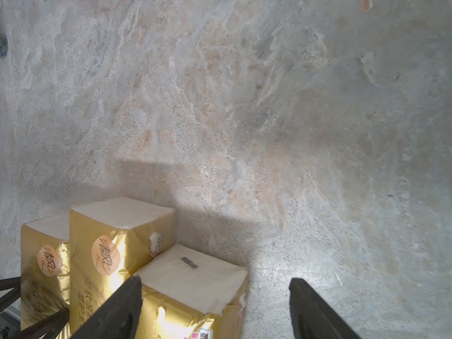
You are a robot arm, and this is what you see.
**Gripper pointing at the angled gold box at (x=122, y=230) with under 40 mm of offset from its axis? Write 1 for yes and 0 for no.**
0

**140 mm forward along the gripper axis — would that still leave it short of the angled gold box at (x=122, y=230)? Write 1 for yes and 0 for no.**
0

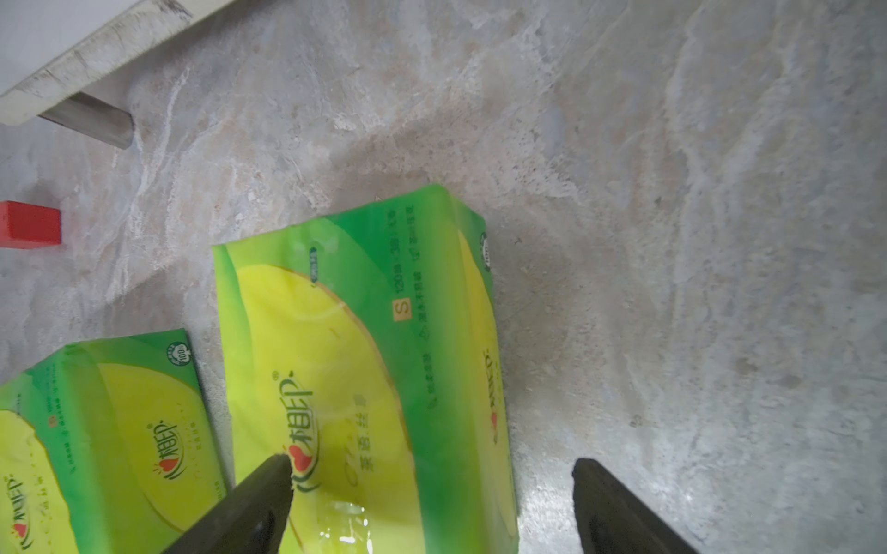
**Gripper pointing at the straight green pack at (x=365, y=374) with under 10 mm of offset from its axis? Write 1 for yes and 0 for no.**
0

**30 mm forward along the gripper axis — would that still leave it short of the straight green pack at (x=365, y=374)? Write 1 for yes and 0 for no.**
0

